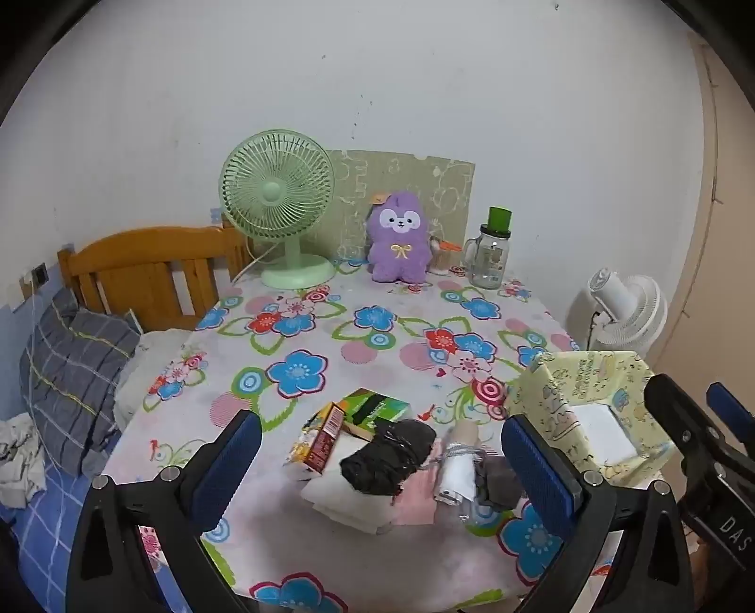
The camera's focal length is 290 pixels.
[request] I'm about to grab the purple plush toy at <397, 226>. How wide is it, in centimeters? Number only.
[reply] 12.6
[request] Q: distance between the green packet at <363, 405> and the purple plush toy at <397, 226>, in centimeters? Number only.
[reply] 43.5
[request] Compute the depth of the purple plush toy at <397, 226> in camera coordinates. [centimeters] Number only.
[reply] 60.5
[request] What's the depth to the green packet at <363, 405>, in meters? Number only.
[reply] 0.299
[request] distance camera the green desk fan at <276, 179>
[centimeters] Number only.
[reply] 42.1
